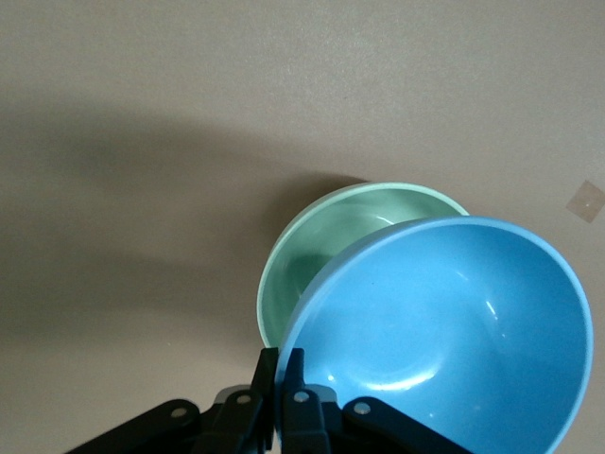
- Need depth of the surface at <41, 96> from the camera.
- Around 0.190 metres
- Which is closer to where the photo was taken from, the surface at <24, 122> or the surface at <511, 219>?
- The surface at <24, 122>
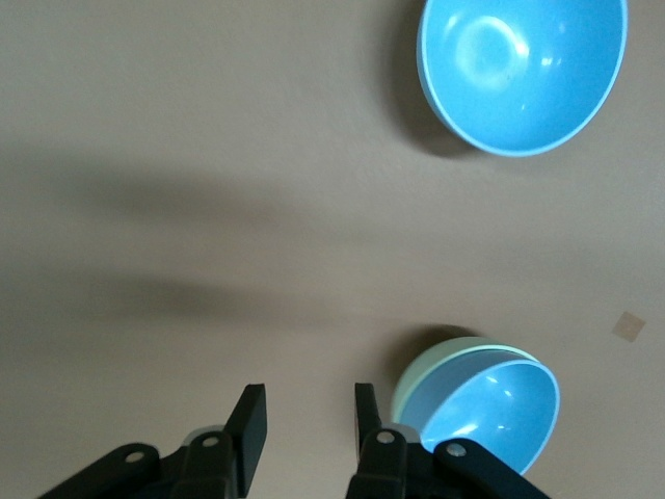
- Need depth of the surface at <548, 109> from the camera.
- Around 0.275 metres
- Which is closer to where the photo was taken from, the surface at <243, 112> or the surface at <640, 400>?
- The surface at <243, 112>
